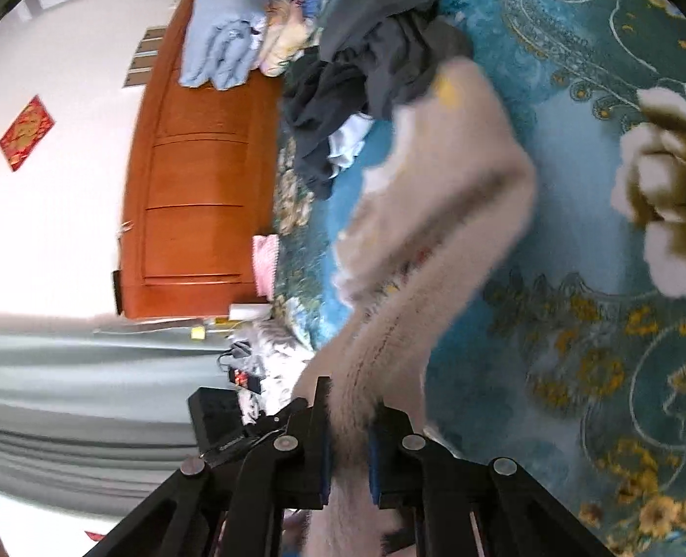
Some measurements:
more distant: the point at (165, 248) or the point at (573, 205): The point at (165, 248).
the point at (569, 274) z distance from camera: 180 mm.
the point at (99, 304) distance to camera: 946 mm.
direct distance the point at (573, 205)–the point at (99, 304): 1435 mm.
